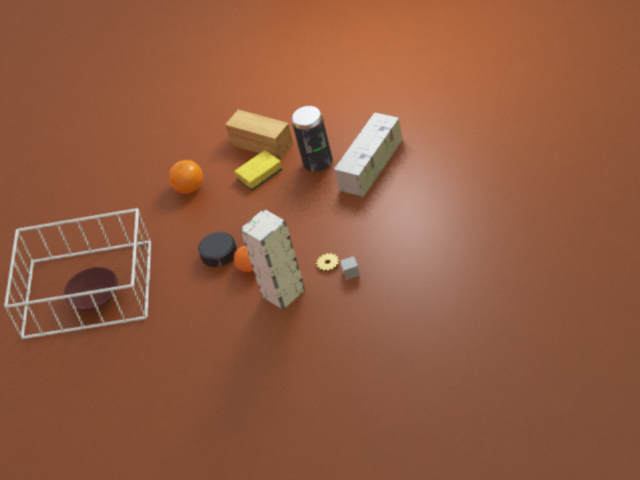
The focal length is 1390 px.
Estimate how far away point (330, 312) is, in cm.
297.2
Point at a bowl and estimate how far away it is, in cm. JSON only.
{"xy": [91, 283], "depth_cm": 315.9}
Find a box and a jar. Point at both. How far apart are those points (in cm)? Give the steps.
Box: at (368, 154), depth ~ 319.5 cm
Jar: at (312, 139), depth ~ 321.1 cm
Offset across the image ~ 13.4 cm
Depth offset = 321.1 - 319.5 = 1.6 cm
Straight-line distance = sqrt(offset across the image**2 + depth offset**2) = sqrt(13.4**2 + 1.6**2) = 13.5 cm
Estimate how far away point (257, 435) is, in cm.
277.9
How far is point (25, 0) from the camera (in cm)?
404.0
